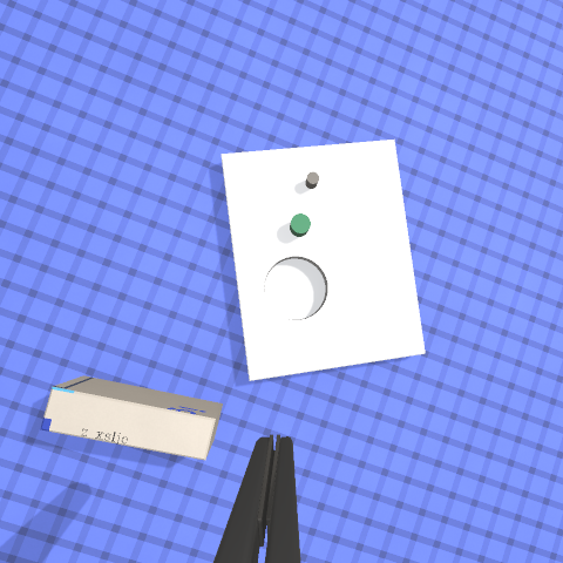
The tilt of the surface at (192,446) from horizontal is 0 deg.
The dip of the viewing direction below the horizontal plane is 86 deg.
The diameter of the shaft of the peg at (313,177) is 6 millimetres.
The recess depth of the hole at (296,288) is 10 millimetres.
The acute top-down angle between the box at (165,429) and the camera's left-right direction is 13 deg.
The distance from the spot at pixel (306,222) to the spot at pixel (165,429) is 109 millimetres.
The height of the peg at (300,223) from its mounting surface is 10 millimetres.
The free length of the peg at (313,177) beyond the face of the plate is 9 millimetres.
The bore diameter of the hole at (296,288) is 31 millimetres.
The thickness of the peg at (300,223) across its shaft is 9 millimetres.
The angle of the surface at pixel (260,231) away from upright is 90 deg.
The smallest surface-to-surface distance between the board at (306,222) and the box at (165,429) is 18 millimetres.
